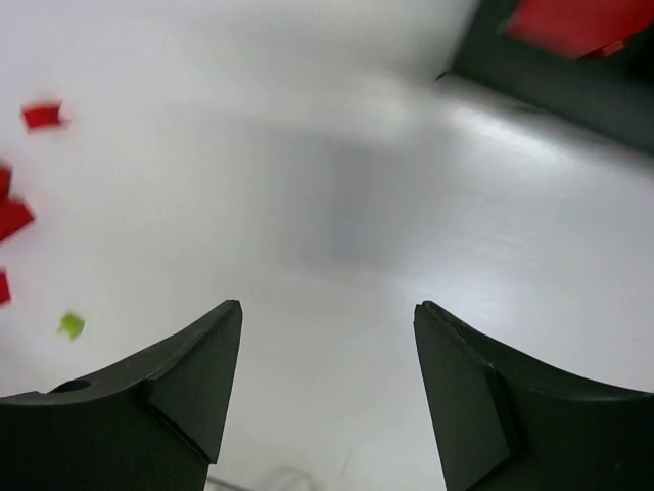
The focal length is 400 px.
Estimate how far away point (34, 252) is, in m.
0.342
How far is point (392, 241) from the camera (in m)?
0.276
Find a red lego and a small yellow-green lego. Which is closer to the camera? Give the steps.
Red lego: pixel (16, 215), depth: about 31.9 cm
Small yellow-green lego: pixel (74, 322), depth: about 36.1 cm
Depths: 31.9 < 36.1
Answer: red lego
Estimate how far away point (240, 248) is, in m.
0.301
